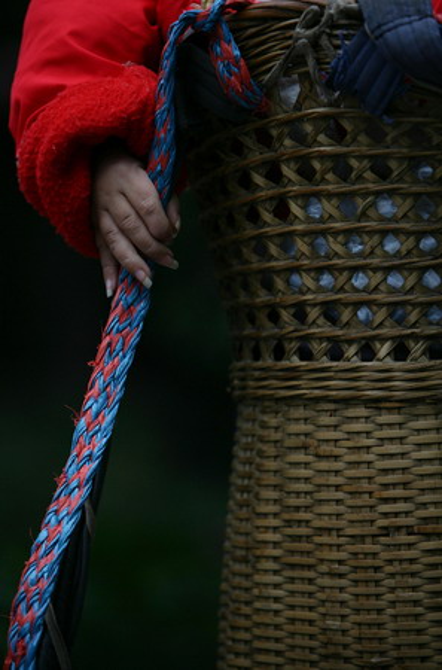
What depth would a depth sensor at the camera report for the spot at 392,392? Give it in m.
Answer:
1.47 m.
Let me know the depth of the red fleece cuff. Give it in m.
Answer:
1.45 m.
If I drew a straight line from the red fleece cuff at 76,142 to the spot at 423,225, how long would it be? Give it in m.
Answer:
0.31 m.
